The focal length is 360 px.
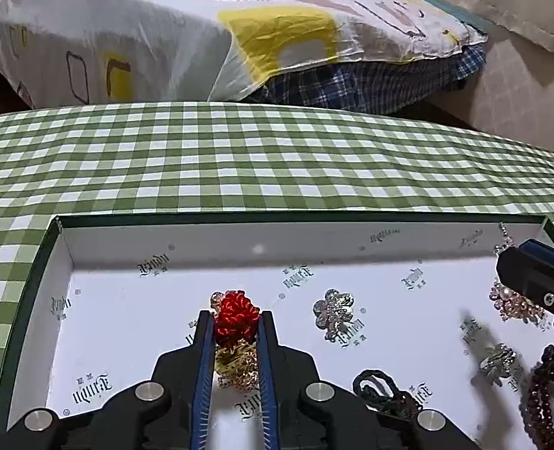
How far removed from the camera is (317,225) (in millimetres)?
188

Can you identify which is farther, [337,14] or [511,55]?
[511,55]

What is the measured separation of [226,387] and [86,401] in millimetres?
62

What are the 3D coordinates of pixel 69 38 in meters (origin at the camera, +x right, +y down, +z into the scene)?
(-0.396, -0.375, 0.556)

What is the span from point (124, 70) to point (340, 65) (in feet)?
1.109

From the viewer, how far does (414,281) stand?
203mm

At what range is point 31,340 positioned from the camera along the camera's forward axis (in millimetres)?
119

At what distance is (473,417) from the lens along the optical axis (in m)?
0.143

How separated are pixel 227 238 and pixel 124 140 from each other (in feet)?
0.613

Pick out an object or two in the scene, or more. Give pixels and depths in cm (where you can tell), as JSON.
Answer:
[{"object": "black cord", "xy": [383, 389]}, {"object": "bed", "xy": [207, 21], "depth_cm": 36.2}, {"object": "red knotted ornament", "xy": [236, 310]}, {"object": "table", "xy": [178, 161], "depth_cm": 28.6}, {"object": "shallow white tray", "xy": [64, 260], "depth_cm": 16.1}]

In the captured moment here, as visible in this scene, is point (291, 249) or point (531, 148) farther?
point (531, 148)

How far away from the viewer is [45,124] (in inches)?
12.40

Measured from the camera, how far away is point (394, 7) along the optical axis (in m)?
0.922

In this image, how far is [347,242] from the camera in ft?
0.650

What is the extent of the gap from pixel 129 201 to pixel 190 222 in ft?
0.249

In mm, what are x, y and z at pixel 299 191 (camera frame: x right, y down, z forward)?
(17, -24, 262)

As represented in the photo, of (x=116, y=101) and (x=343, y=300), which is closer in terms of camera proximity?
(x=343, y=300)

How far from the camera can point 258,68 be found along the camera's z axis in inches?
15.70
